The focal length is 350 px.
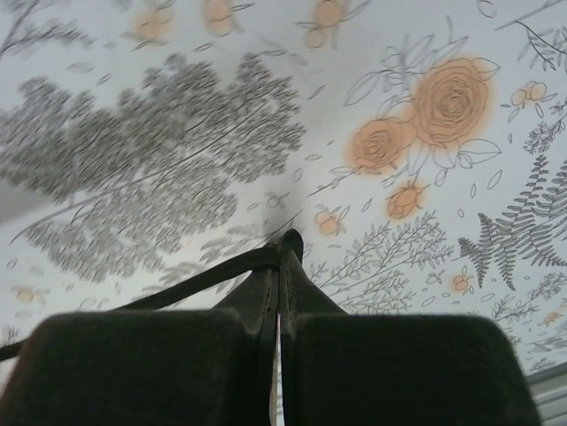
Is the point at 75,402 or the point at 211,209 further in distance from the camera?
the point at 211,209

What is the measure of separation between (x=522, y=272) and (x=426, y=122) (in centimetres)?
13.8

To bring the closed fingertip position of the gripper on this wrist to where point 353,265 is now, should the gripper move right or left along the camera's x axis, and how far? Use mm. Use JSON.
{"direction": "right", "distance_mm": 44}

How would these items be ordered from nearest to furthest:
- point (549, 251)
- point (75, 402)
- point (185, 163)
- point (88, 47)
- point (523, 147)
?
point (75, 402), point (88, 47), point (185, 163), point (523, 147), point (549, 251)

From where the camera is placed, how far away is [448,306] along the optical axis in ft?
0.797

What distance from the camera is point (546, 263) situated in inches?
9.35

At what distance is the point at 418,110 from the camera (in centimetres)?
17.7

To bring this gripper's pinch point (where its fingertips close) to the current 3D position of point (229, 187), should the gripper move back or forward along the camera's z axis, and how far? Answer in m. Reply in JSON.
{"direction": "forward", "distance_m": 0.032}

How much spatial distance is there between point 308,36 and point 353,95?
0.113 feet

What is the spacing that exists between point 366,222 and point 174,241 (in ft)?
0.358

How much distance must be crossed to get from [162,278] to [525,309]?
25.7 cm

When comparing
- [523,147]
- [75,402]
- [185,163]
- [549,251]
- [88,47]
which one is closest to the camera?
[75,402]

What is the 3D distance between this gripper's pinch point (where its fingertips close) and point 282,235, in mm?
50

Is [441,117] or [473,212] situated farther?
[473,212]

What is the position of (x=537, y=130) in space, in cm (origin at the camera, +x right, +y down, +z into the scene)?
(14.0, -4.5, 19.1)

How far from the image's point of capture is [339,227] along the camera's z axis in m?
0.202

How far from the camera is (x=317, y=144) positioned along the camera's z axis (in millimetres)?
177

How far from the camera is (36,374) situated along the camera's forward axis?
0.100 feet

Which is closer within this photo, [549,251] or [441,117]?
[441,117]

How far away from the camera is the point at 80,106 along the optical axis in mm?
154

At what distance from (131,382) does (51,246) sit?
187mm

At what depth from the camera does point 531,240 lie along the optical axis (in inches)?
8.91

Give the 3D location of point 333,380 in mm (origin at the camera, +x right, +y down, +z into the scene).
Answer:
(4, 15, 31)

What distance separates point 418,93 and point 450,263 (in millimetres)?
114

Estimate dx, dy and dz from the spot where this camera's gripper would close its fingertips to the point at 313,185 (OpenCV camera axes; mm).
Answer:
(17, -33, 38)

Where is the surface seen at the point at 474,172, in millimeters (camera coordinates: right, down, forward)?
(108, -22, 197)

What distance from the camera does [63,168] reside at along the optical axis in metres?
0.165
